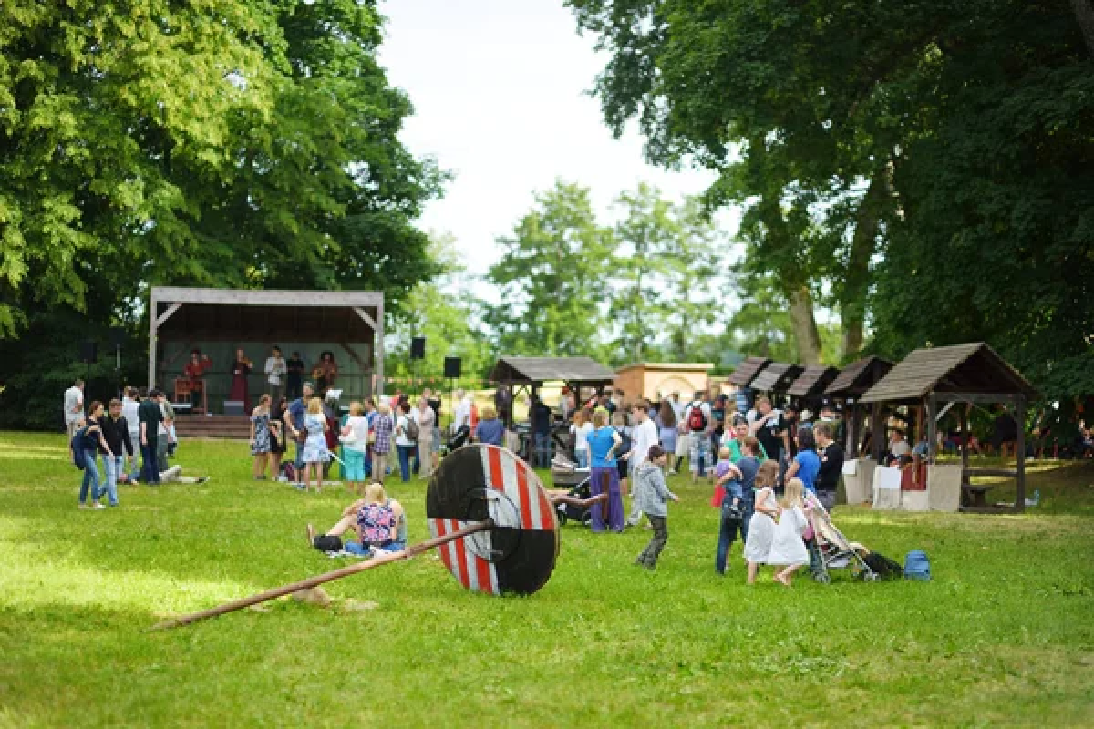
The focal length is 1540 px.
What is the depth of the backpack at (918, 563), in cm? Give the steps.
Endpoints: (917, 550), (917, 580)
Physical span ≈ 32.5 cm
Span in pixels = 580 - 550 = 30 px
Distance = focal length × physical span / span in pixels = 1540 × 32.5 / 30 = 1668.3 cm
